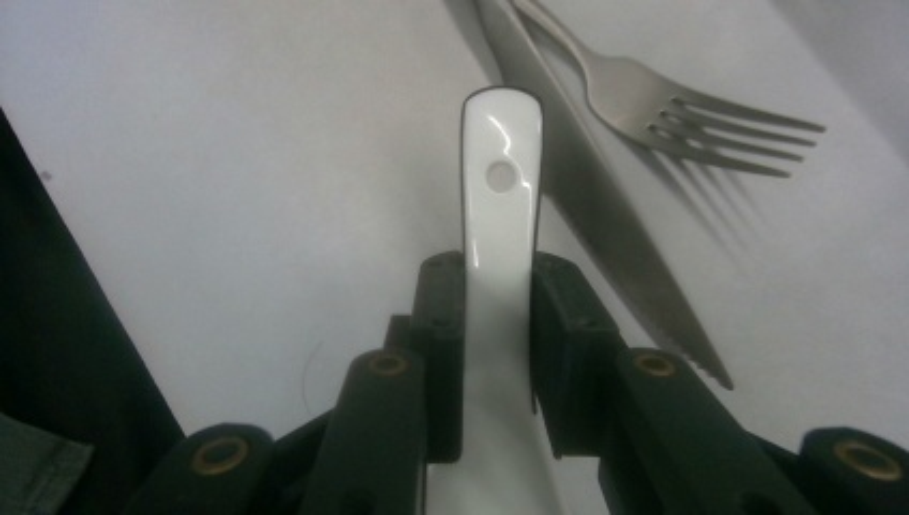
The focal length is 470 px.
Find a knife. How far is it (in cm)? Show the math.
Pixel: (582, 187)
Endpoints: (564, 216), (618, 185)
Apparent span = √((618 − 564)² + (216 − 185)²) = 62 px
Physical span ≈ 1.8 cm
Distance = focal length × physical span / apparent span = 470 × 1.8 / 62 = 13.6 cm
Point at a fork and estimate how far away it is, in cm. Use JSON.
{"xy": [667, 116], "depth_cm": 14.3}
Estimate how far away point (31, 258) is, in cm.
13.8
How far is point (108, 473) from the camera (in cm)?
13.0
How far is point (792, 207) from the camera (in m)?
0.141
